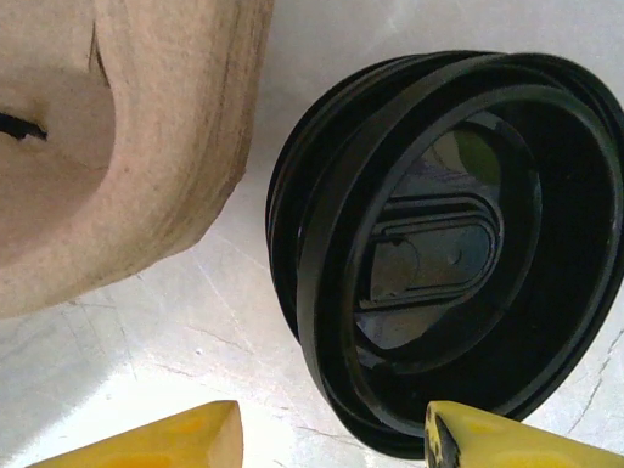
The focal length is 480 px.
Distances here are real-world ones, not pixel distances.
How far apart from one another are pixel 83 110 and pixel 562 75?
0.10 meters

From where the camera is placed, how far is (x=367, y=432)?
9.9cm

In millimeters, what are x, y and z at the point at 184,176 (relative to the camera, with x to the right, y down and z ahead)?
(-18, -8, 68)

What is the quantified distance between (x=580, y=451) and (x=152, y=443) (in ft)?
0.21

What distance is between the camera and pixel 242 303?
162 mm

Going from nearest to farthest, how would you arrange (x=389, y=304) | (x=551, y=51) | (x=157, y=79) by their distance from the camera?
(x=157, y=79)
(x=389, y=304)
(x=551, y=51)

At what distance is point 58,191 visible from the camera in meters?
0.09

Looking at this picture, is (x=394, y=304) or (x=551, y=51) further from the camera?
(x=551, y=51)

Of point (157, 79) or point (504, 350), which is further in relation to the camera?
point (504, 350)

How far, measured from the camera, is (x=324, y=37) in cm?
15.1

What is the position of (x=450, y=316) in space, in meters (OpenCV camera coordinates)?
(0.037, 0.022, 0.126)

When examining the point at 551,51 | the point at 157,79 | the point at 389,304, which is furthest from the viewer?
the point at 551,51

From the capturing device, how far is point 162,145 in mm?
65

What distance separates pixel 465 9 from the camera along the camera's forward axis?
0.494ft

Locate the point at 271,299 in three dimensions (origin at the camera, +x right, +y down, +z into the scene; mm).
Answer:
(-14, 22, 162)

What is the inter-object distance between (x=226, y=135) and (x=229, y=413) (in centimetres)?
4.8

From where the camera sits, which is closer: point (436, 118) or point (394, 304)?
point (436, 118)

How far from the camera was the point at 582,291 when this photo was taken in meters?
0.12

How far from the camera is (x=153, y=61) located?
0.210ft

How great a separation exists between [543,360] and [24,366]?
0.540ft

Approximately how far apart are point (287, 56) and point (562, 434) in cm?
16.5

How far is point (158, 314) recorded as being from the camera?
162mm

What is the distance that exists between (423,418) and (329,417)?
0.07 m
